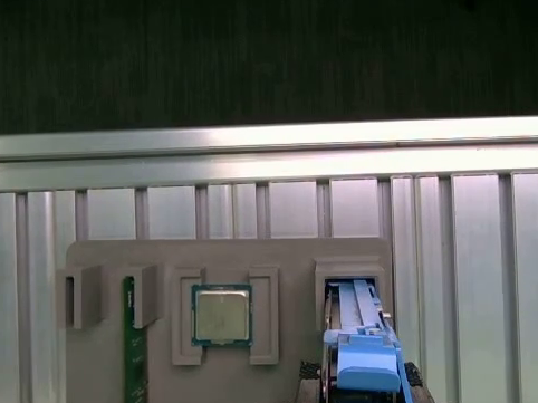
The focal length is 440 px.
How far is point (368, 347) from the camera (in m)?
0.129
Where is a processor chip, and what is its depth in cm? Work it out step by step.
Location: (220, 306)
Endpoints: (221, 286), (221, 345)
Size in the image = 345 - 286 = 59 px
Real size ≈ 3.6 cm
Distance from the camera = focal length · real size / size in the image = 440 · 3.6 / 59 = 26.8 cm
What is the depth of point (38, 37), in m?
1.097
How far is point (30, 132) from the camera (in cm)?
109.0
